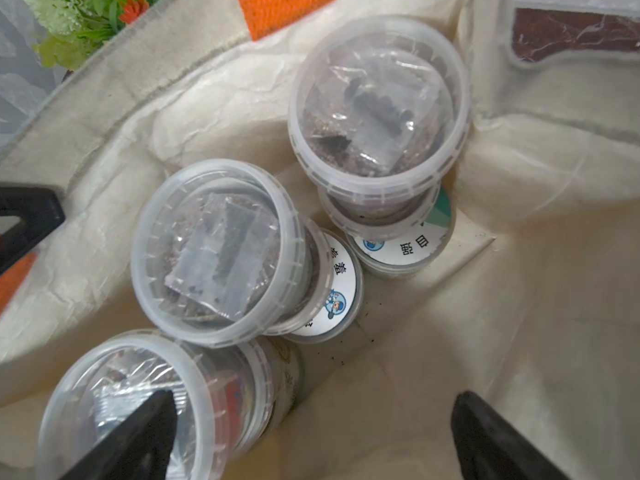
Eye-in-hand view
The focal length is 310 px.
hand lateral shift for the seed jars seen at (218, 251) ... Left by 4 cm.
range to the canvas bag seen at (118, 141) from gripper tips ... 14 cm.
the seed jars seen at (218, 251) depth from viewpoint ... 12 cm.
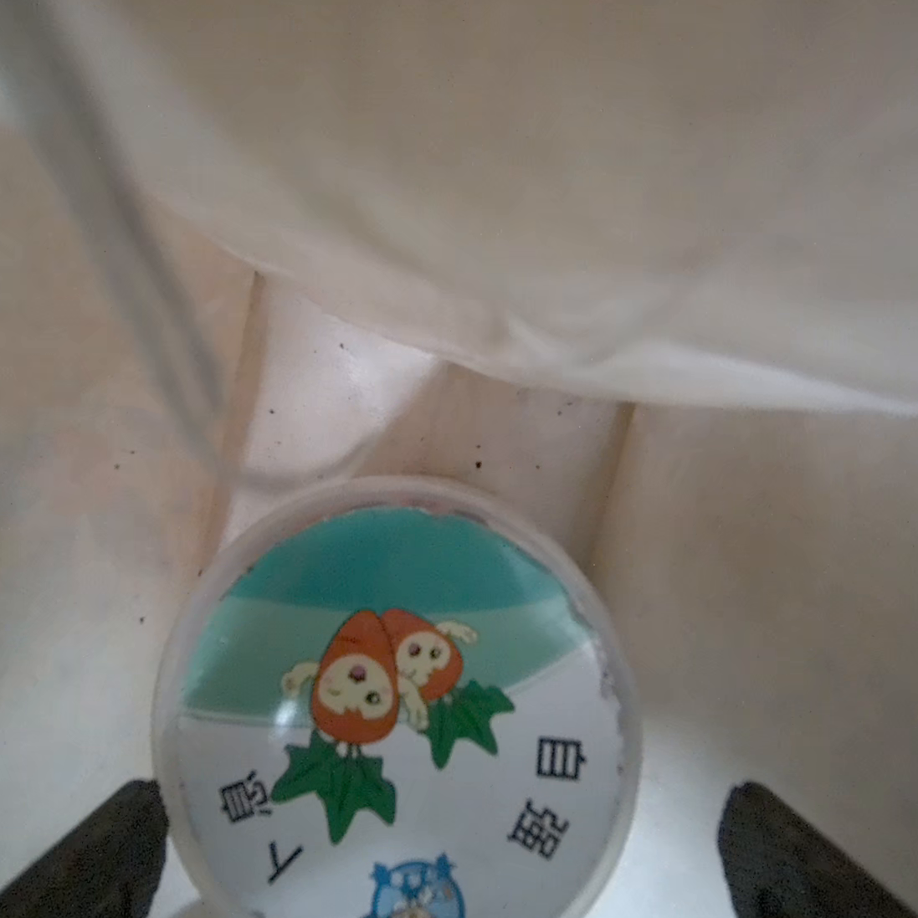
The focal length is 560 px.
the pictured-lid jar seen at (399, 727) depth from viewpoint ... 10 cm.
